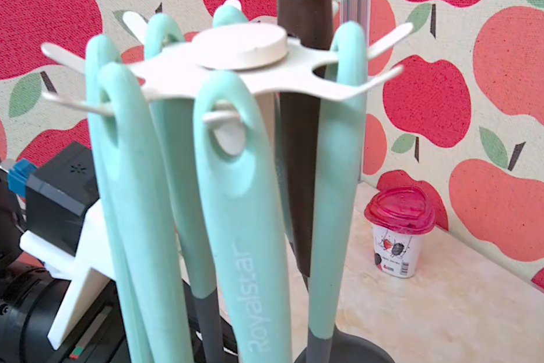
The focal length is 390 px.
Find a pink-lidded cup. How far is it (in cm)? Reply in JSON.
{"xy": [397, 212], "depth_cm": 55.8}
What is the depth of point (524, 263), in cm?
59.7
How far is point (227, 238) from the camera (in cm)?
9.1
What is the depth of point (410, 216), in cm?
54.8
